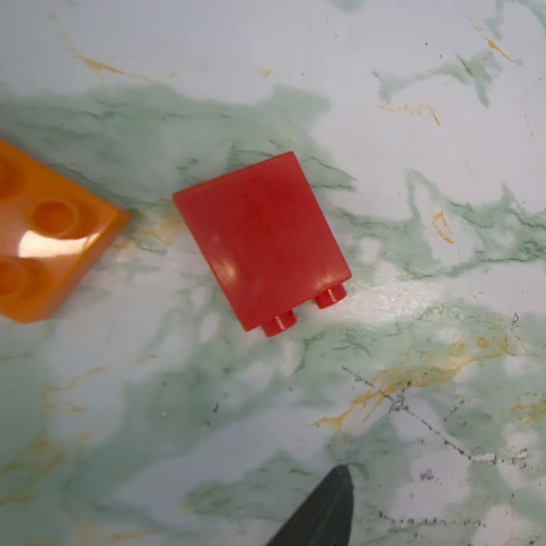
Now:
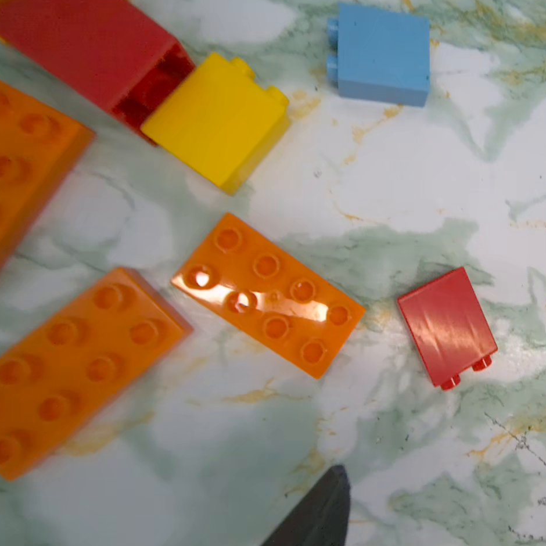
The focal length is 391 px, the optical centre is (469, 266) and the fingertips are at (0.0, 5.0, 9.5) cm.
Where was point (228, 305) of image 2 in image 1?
out of view
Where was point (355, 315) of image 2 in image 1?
[94, 221]
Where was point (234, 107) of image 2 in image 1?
out of view
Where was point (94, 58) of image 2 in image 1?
out of view
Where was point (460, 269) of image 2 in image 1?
[287, 159]
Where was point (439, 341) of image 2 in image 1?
[251, 265]
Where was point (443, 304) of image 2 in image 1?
[255, 211]
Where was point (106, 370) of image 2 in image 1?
out of view
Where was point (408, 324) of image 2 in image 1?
[197, 239]
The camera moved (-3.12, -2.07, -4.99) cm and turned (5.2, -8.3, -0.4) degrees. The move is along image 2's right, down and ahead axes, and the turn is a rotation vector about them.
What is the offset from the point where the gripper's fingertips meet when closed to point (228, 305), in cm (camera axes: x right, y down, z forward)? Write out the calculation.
Match in image 1: out of view, so can't triangulate
Estimated depth ~ 14.6 cm
Right of the camera = (x - centre x) * depth / focal length = (228 - 469) * 14.6 / 391 = -9.0 cm
Down from the camera = (y - centre y) * depth / focal length = (305 - 266) * 14.6 / 391 = 1.5 cm
From the fingertips = (right, down, depth) - fingertips = (-9.0, 1.5, 14.6) - (0.0, 5.0, 9.5) = (-9.0, -3.5, 5.1) cm
Is that point where the fingertips would close? no
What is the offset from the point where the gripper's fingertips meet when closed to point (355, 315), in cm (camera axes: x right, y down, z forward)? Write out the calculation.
Match in image 1: (94, 221)
Lens distortion: small
Without the rotation = (94, 221) rotated by (-5.2, 8.3, 0.4) degrees = (192, 258)
Shift in x = 192 - 355 = -163 px
Pixels from centre = 192 - 469 = -277 px
Depth = (focal length * move right - pixels from centre * move ahead) / shift = (391 * (-3.12) - (-277) * (-4.99)) / (-163) = (-1219.92 - 1382.23) / (-163) = -2602.15 / (-163) = 16.0 cm
Right of the camera = (x - centre x) * depth / focal length = (355 - 469) * 16.0 / 391 = -4.7 cm
Down from the camera = (y - centre y) * depth / focal length = (315 - 266) * 16.0 / 391 = 2.0 cm
From the fingertips = (right, down, depth) - fingertips = (-4.7, 2.0, 16.0) - (0.0, 5.0, 9.5) = (-4.7, -3.0, 6.5) cm
Is that point where the fingertips would close? no
